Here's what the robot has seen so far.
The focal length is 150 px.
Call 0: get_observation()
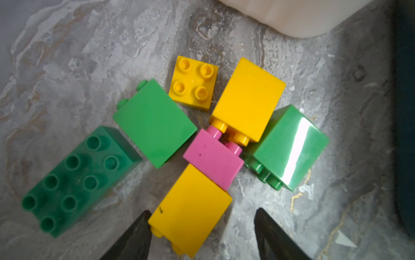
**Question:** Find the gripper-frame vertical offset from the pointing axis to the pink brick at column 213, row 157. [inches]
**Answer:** Up: 1.5 inches.

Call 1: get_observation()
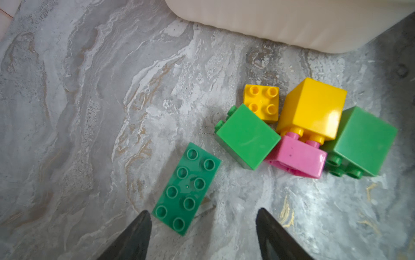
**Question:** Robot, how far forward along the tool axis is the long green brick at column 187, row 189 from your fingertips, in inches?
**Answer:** About 1.0 inches.

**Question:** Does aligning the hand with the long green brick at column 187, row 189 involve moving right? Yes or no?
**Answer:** No.

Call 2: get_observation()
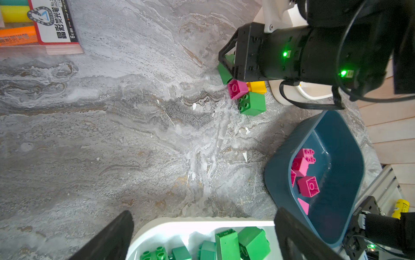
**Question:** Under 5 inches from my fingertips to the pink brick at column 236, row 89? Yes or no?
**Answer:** No.

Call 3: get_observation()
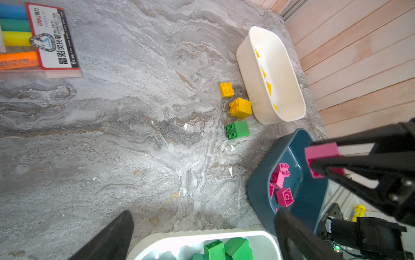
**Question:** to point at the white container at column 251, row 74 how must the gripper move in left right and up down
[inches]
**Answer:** Right: 5.0 inches, then up: 2.0 inches.

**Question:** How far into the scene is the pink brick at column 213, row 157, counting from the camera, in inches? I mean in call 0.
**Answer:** About 3.3 inches.

